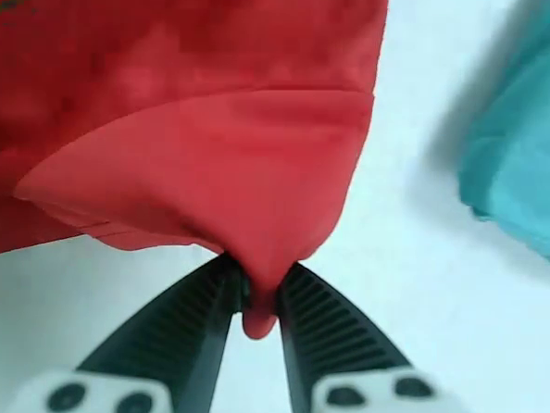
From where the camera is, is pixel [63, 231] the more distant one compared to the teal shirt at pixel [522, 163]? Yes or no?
yes
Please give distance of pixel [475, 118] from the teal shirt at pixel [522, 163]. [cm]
approx. 3.4 centimeters
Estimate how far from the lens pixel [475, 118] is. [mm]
approx. 190 millimeters
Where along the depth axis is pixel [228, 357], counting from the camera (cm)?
approx. 23.7 centimeters
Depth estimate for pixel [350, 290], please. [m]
approx. 0.222 meters
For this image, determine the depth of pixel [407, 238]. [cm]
approx. 21.2 centimeters
